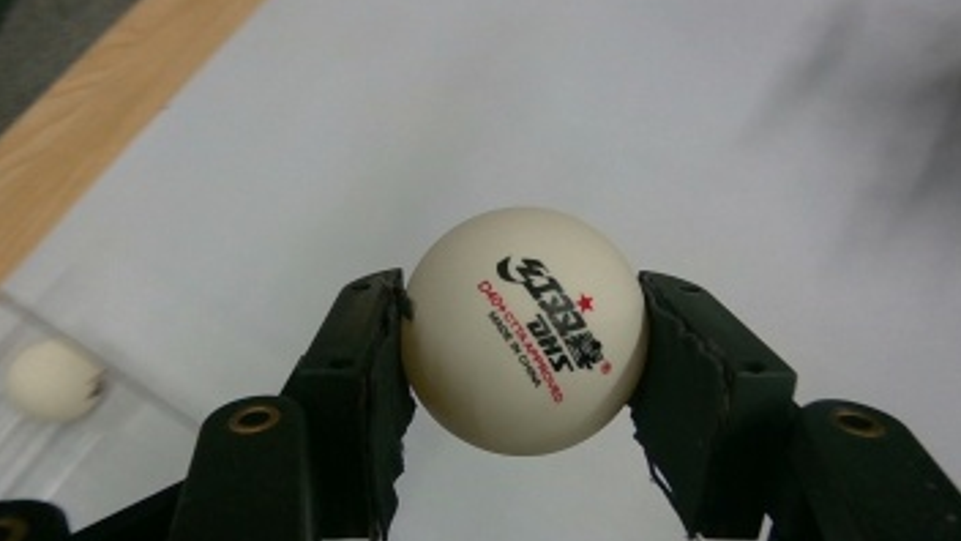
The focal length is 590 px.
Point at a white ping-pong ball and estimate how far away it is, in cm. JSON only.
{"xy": [55, 386], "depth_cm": 26.5}
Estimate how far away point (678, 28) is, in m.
0.37
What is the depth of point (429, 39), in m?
0.37
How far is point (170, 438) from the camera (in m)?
0.29
